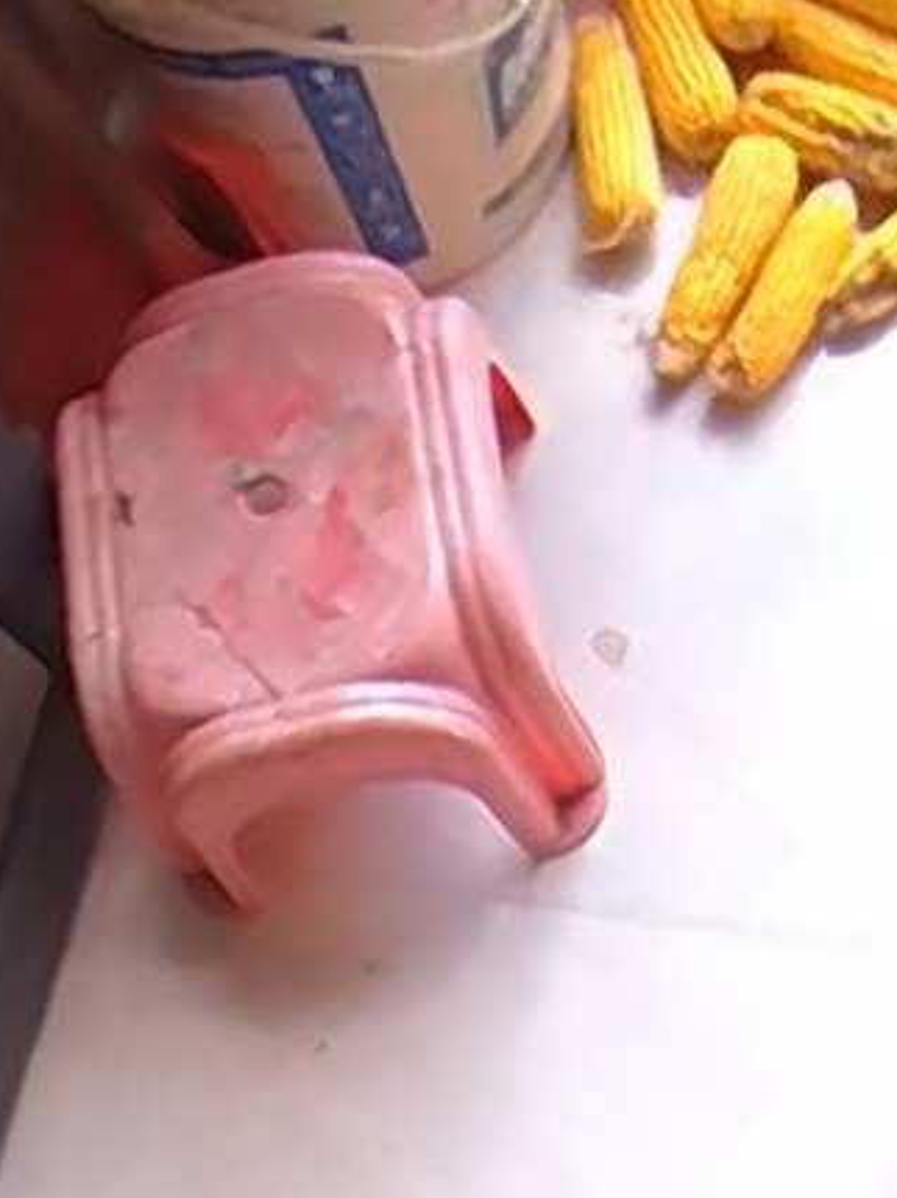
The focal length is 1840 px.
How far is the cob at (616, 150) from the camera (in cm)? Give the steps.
Edge pixels: (604, 15), (625, 253)
Physical size ≈ 17.4 cm
Apparent size = √((625 − 604)² + (253 − 15)²) = 239 px
Distance = focal length × physical size ÷ apparent size = 1840 × 17.4 ÷ 239 = 134.0 cm
